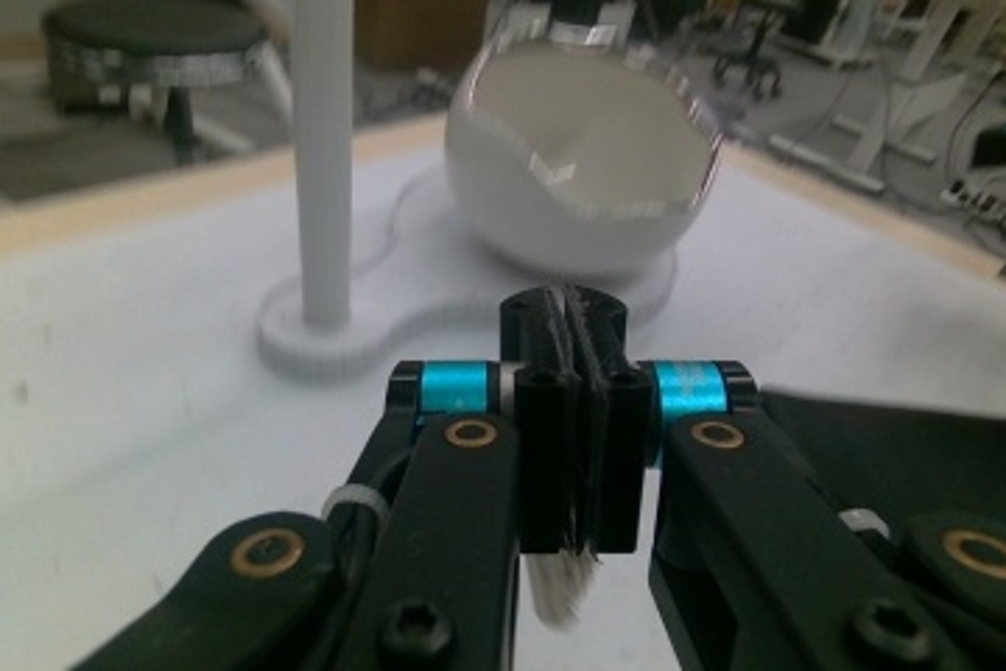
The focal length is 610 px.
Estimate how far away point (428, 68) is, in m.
2.401
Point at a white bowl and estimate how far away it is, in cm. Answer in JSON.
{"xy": [582, 132], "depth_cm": 34.3}
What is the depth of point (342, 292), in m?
0.253
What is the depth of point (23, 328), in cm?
24.6
